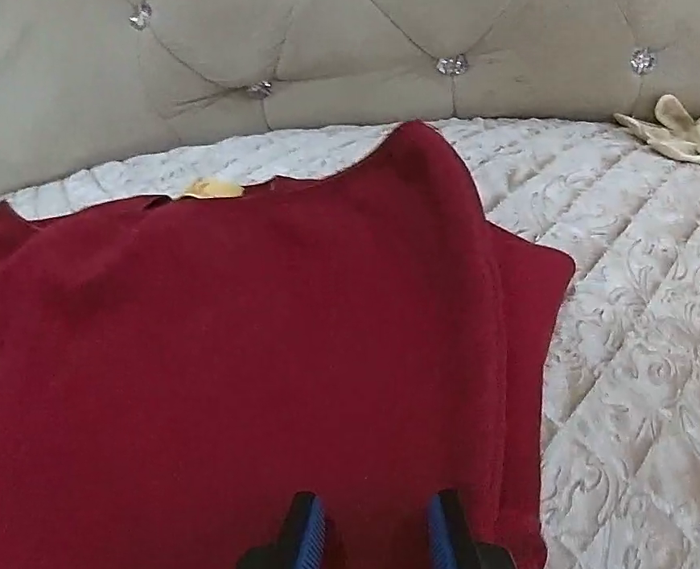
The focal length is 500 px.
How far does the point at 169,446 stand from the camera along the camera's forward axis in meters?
0.164

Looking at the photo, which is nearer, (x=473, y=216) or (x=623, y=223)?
(x=473, y=216)

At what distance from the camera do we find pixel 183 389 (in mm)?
179

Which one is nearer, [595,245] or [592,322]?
[592,322]

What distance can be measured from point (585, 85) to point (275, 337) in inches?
12.58

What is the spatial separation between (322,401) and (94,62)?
40.2 centimetres

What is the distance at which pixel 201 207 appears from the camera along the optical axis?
26.0cm

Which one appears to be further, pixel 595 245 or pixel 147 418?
pixel 595 245

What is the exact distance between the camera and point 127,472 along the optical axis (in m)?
0.159

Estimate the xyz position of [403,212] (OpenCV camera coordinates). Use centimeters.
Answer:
(2.2, -3.1, 21.1)

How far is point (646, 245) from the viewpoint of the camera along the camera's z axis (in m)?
0.227

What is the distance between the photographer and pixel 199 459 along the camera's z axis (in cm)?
15.8

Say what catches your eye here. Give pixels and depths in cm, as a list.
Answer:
- garment (185, 353): 19.1 cm
- tufted beige headboard (458, 0): 31.1 cm

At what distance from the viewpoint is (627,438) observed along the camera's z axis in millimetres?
156

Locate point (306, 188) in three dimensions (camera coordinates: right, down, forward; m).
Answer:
(-0.022, -0.050, 0.254)

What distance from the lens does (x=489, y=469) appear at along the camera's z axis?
12.6 cm

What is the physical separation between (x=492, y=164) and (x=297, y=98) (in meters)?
0.175

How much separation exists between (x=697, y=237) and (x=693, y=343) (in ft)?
0.278
